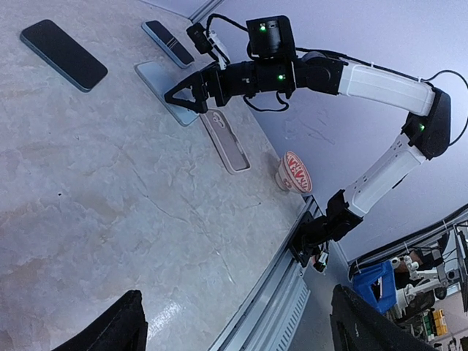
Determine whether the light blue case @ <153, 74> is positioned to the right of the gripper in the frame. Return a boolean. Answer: False
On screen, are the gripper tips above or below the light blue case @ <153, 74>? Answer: In the picture, the gripper tips are below the light blue case @ <153, 74>.
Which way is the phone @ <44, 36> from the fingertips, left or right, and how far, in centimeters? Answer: Roughly 27.1 cm to the left for the phone @ <44, 36>.
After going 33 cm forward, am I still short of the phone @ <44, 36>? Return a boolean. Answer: False
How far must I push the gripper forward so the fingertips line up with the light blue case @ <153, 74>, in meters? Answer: About 0.411 m, forward only.
